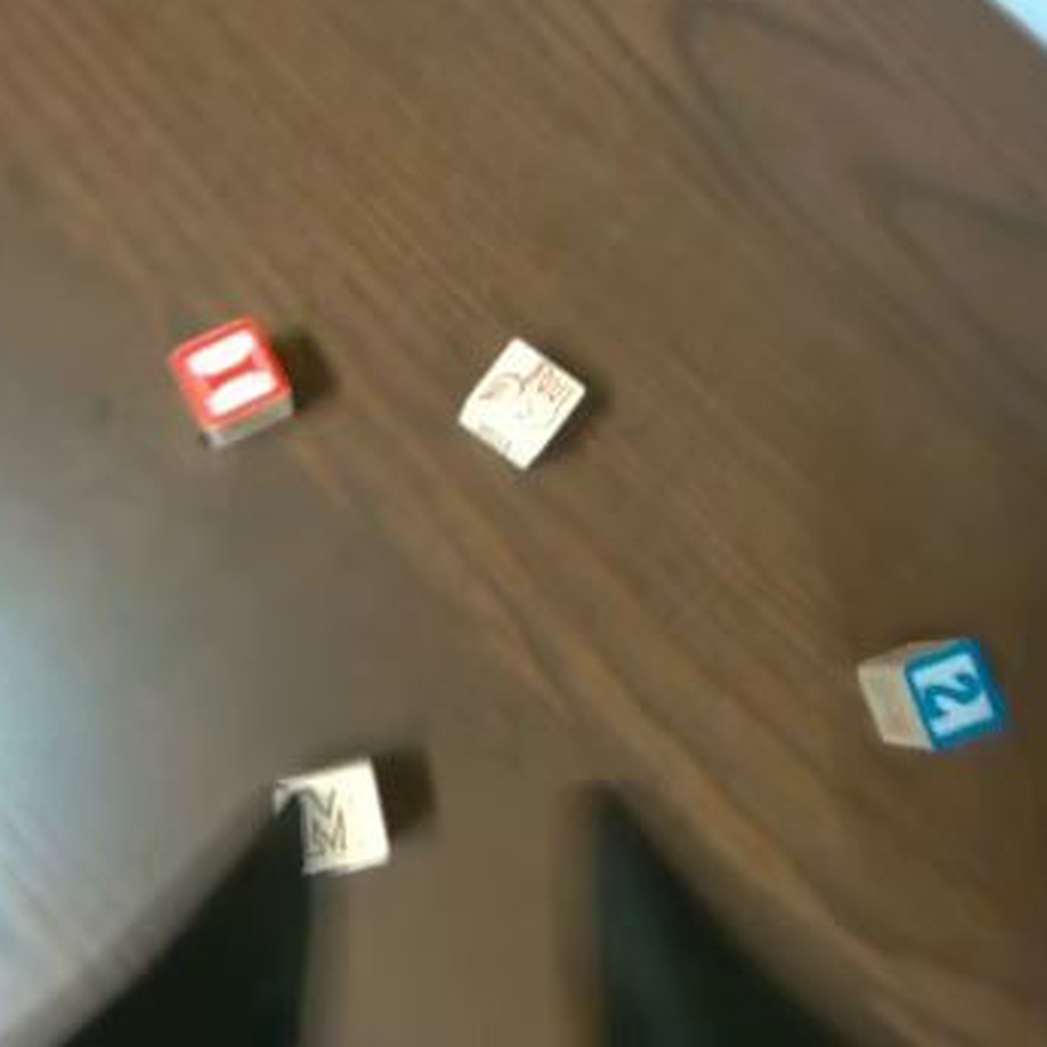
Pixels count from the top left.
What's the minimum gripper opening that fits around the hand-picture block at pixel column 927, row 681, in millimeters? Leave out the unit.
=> 39
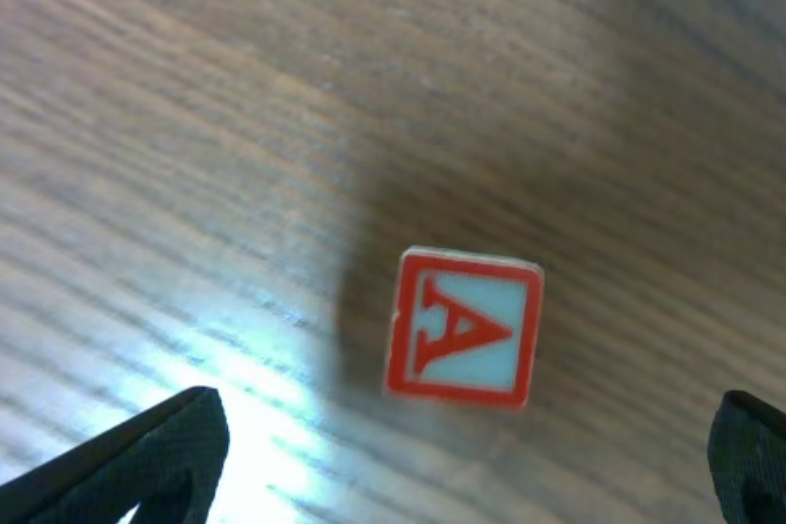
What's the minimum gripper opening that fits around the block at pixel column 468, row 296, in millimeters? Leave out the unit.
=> 29
